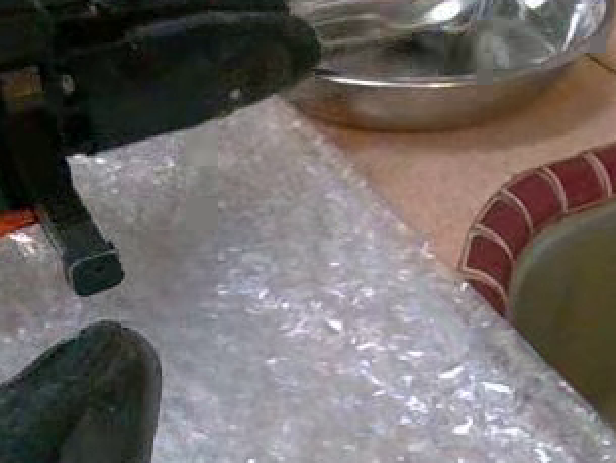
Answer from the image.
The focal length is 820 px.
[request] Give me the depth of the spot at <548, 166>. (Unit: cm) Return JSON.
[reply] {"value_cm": 27.8}
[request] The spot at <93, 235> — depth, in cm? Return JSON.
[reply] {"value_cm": 18.1}
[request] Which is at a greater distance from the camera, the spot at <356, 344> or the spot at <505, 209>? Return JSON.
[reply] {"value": "spot at <505, 209>"}
